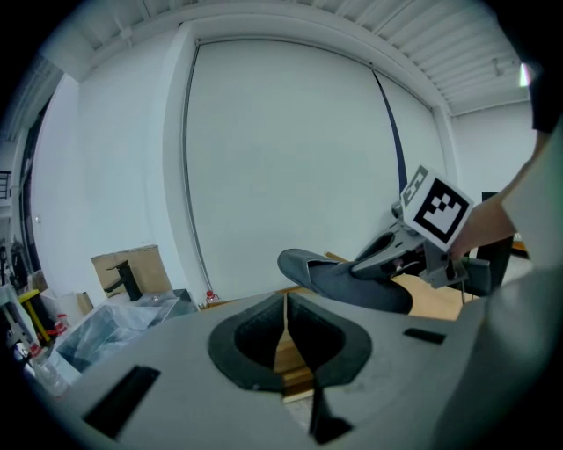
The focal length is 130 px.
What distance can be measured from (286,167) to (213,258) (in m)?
0.653

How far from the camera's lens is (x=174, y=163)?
0.500 m

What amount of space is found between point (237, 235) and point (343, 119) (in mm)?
1117

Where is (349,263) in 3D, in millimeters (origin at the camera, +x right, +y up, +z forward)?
(116, -66, 208)

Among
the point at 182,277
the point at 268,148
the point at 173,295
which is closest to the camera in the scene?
the point at 173,295

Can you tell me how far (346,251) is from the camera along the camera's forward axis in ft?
2.977

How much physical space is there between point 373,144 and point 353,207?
0.619 metres

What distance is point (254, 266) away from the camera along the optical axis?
731 millimetres

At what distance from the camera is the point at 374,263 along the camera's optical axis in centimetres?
16.4

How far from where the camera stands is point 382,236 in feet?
0.636

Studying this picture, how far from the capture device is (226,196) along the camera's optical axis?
0.654 m

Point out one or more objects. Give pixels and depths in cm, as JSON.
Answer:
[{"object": "slipper", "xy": [347, 280], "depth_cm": 19.7}]

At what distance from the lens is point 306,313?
76 mm

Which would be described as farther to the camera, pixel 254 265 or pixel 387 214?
pixel 387 214

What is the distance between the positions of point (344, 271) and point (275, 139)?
0.762 m

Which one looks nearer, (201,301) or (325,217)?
(201,301)

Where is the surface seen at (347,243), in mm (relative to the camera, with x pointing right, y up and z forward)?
(473, -132, 900)

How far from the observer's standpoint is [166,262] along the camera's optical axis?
1.501 feet
